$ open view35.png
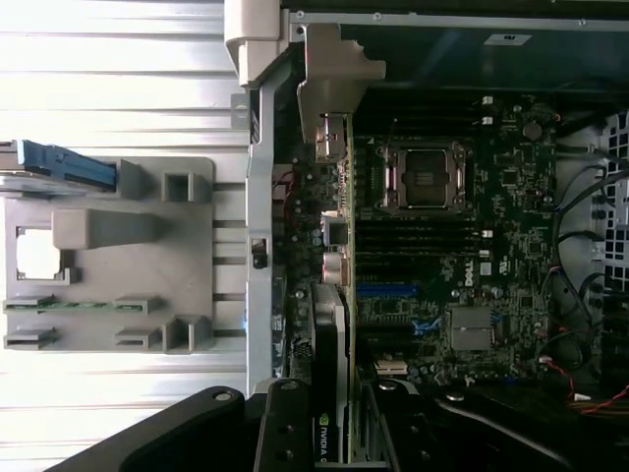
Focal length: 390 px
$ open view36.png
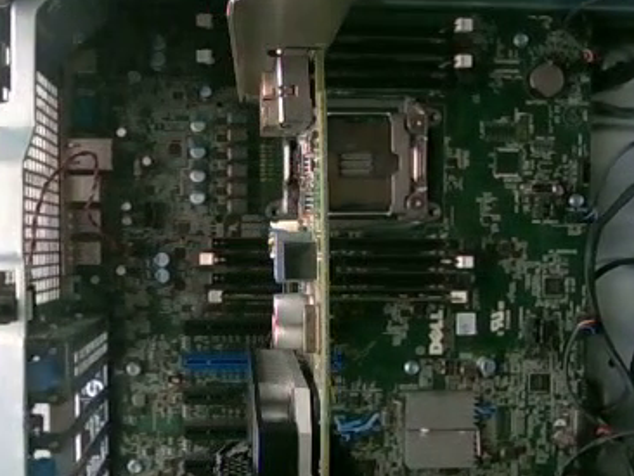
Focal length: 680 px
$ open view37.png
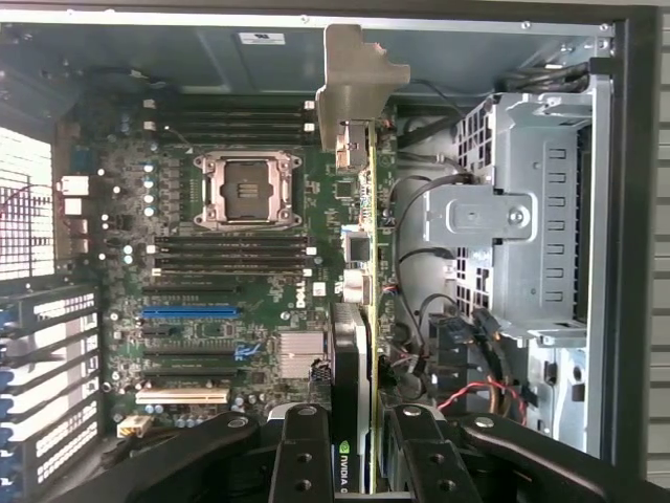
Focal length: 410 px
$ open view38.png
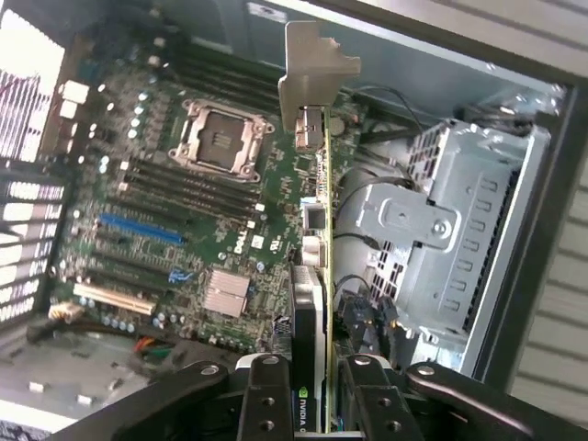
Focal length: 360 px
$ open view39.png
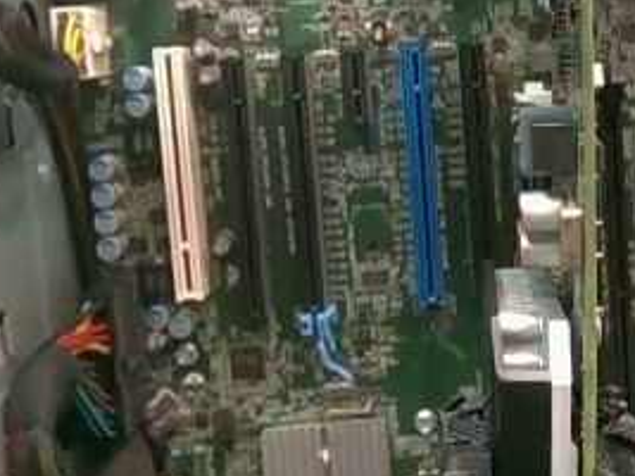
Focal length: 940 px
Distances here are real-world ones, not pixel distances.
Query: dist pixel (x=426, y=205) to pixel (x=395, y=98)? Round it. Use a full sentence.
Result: Measured point to point, pixel (x=426, y=205) and pixel (x=395, y=98) are 4 centimetres apart.
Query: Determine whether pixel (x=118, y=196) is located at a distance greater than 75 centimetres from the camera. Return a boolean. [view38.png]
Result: false
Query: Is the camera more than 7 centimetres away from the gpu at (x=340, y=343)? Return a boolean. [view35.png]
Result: true
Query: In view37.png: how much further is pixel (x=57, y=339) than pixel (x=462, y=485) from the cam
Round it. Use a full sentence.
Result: The offset in depth of pixel (x=57, y=339) relative to pixel (x=462, y=485) is 26 centimetres.
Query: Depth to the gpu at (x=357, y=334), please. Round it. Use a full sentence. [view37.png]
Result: Relative to the camera, the gpu at (x=357, y=334) sits at a depth of 14 centimetres.
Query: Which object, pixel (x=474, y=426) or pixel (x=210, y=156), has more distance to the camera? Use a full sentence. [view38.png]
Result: Comparing pixel (x=474, y=426) with pixel (x=210, y=156), the object at greater depth is pixel (x=210, y=156).
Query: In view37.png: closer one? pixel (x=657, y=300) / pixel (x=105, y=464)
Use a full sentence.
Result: Depth-wise, of pixel (x=657, y=300) and pixel (x=105, y=464), the nearer is pixel (x=105, y=464).
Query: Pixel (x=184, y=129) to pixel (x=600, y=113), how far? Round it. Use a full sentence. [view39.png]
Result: The actual distance between pixel (x=184, y=129) and pixel (x=600, y=113) is close to 14 centimetres.
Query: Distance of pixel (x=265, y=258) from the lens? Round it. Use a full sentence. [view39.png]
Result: The distance between the lens and pixel (x=265, y=258) is 34 centimetres.
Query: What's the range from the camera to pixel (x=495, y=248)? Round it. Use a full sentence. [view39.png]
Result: Looking through the camera, pixel (x=495, y=248) is about 33 centimetres away.
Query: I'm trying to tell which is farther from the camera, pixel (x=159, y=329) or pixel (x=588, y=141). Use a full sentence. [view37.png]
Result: Checking pixel (x=159, y=329) against pixel (x=588, y=141), the farther from the camera turns out to be pixel (x=159, y=329).
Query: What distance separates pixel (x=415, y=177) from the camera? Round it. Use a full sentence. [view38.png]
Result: Measured from the camera, pixel (x=415, y=177) is 37 centimetres away.
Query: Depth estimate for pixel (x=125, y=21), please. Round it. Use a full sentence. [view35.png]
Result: The camera is separated from pixel (x=125, y=21) by 41 centimetres.
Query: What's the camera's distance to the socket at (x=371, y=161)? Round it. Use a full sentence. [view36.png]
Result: From the lens, the socket at (x=371, y=161) is about 41 centimetres away.
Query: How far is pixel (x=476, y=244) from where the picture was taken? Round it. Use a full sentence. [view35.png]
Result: The range from the camera to pixel (x=476, y=244) is 40 centimetres.
